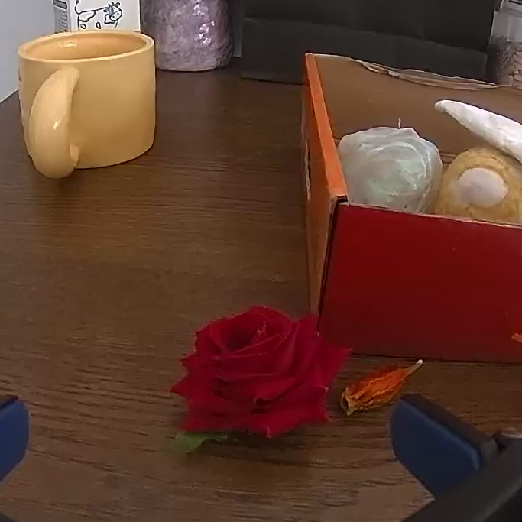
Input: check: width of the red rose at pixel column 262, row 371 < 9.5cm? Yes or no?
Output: Yes
